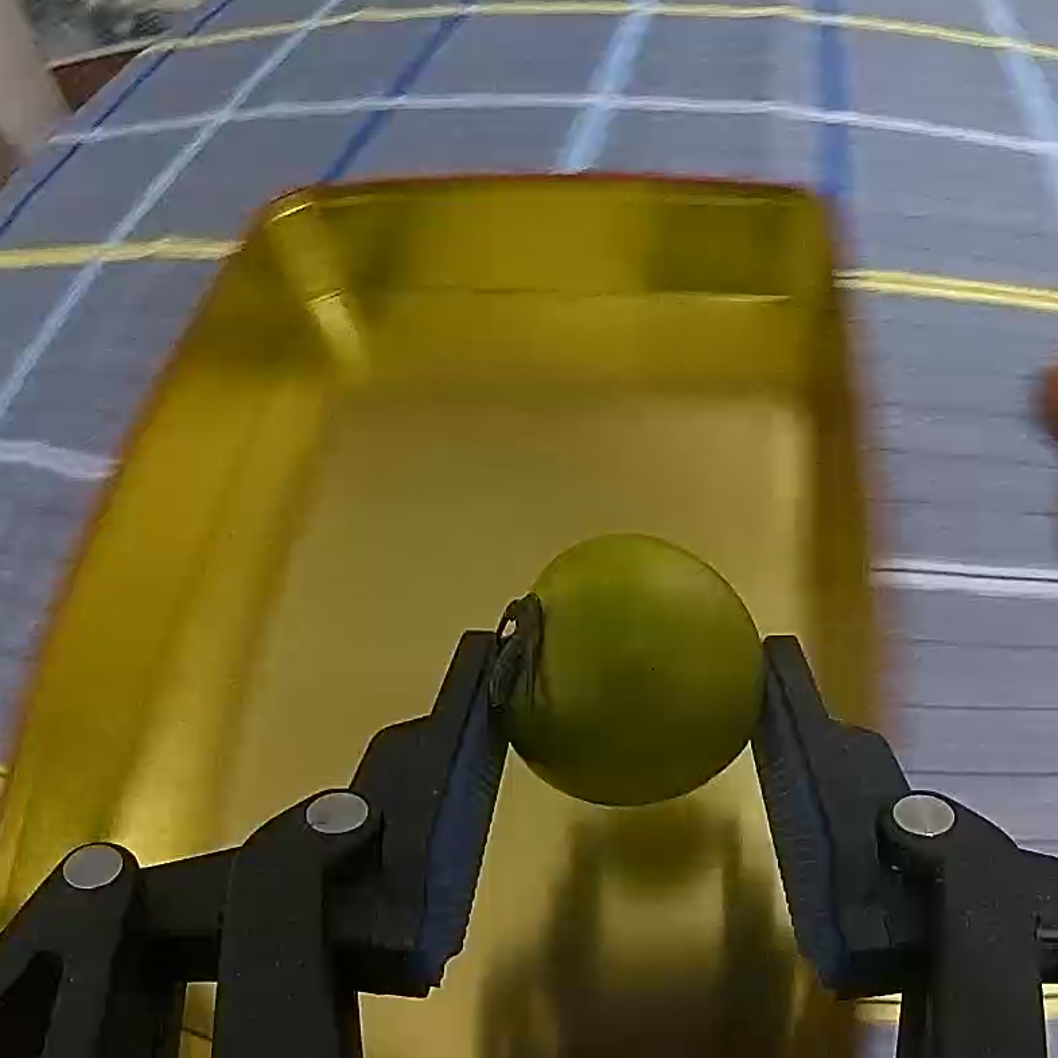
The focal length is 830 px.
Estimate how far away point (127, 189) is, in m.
0.344
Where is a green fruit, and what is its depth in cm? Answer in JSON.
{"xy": [638, 666], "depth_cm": 9.9}
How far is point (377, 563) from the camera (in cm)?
21.2
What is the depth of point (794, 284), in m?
0.253
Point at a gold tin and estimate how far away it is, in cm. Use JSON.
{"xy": [296, 392], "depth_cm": 24.7}
